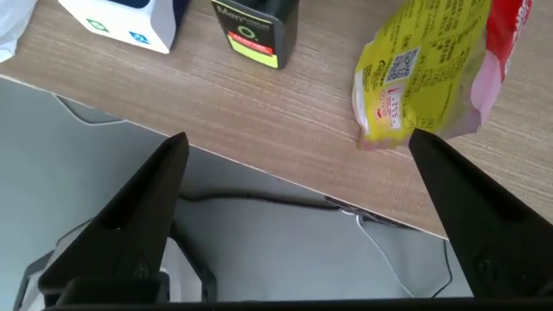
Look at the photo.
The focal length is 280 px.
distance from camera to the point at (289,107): 12 inches.
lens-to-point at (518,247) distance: 3 inches.
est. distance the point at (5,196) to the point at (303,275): 45 inches.
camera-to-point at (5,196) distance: 41 inches.
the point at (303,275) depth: 40 inches.
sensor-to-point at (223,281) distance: 41 inches.
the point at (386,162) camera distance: 11 inches.
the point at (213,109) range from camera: 12 inches.
